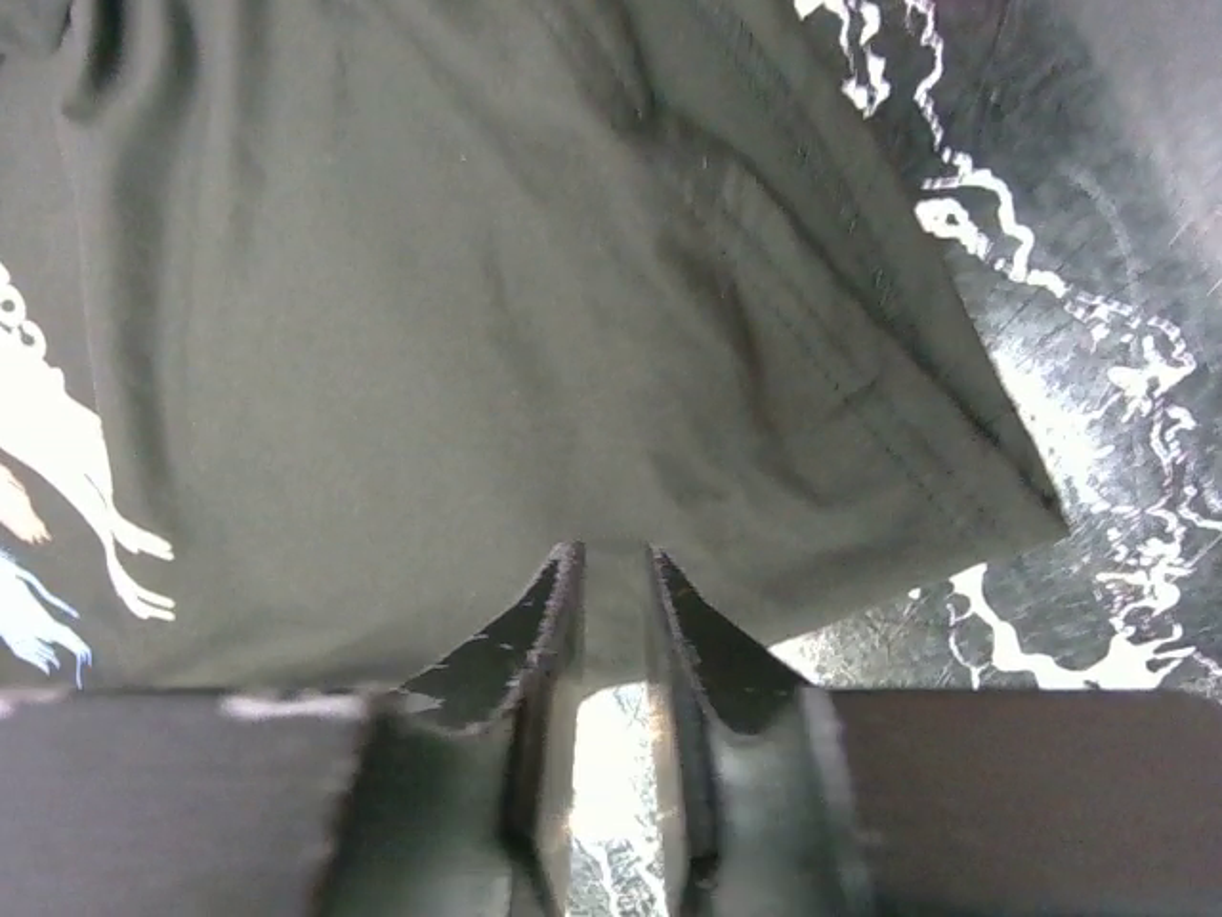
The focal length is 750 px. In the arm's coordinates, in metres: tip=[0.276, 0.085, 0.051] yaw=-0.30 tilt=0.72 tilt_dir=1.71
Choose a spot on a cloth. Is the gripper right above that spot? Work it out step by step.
Cloth: at (417, 295)
Spot straight below the gripper: (665, 513)
Error right in the picture: about -0.066 m
Error up in the picture: about 0.053 m
Picture right, in the arm's axes = (cos(yaw), sin(yaw)) = (cos(-0.30), sin(-0.30)) = (0.955, -0.296)
Picture up, in the arm's axes = (-sin(yaw), cos(yaw)) = (0.296, 0.955)
Move = error right * picture right + error up * picture up = -0.066 * (0.955, -0.296) + 0.053 * (0.296, 0.955) = (-0.047, 0.070) m
New position = tip + move = (0.276, 0.085) + (-0.047, 0.070) = (0.229, 0.155) m
Length of the move = sqrt((-0.047)^2 + 0.070^2) = 0.084 m
Lined up (within 0.02 m)? 0.084 >= 0.02, so no
